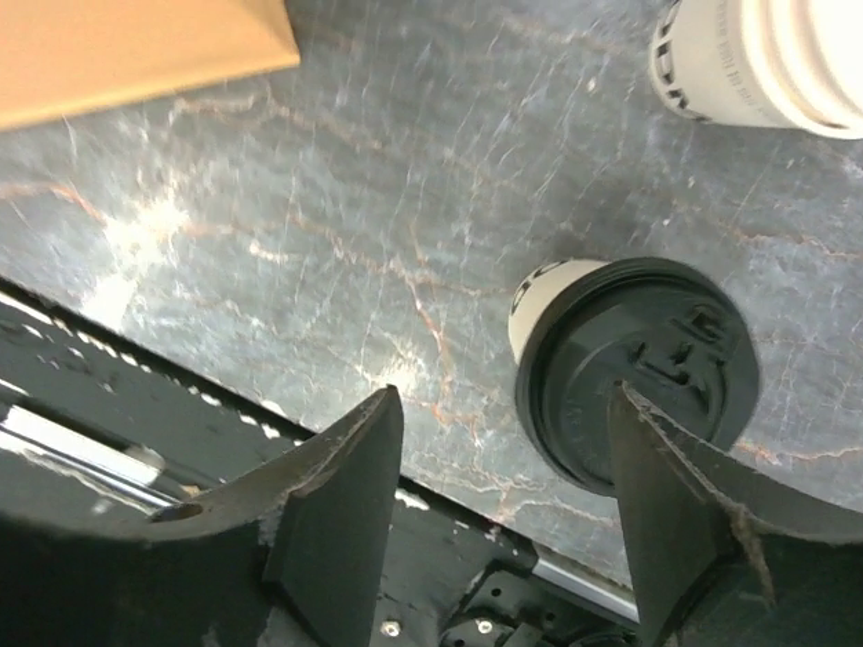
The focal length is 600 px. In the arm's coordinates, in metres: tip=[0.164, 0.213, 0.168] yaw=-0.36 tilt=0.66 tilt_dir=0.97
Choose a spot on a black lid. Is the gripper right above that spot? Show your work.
Black lid: pixel (641, 324)
Going straight down, the gripper lands at: (451, 288)
Error right in the picture ≈ 0.053 m
Error up in the picture ≈ 0.006 m (measured in the arm's xy plane; from this camera angle, the point appears below the landing spot)
Picture right, in the arm's axes = (cos(yaw), sin(yaw)) = (cos(-0.36), sin(-0.36)) = (0.936, -0.352)
Picture up, in the arm's axes = (-sin(yaw), cos(yaw)) = (0.352, 0.936)
Move = error right × picture right + error up × picture up = 0.053 × (0.936, -0.352) + 0.006 × (0.352, 0.936) = (0.052, -0.013) m
New position = tip + move = (0.164, 0.213) + (0.052, -0.013) = (0.216, 0.200) m
Distance to move = √(0.052² + (-0.013)²) = 0.054 m
Lined up (within 0.02 m)? 0.054 ≥ 0.02, so no
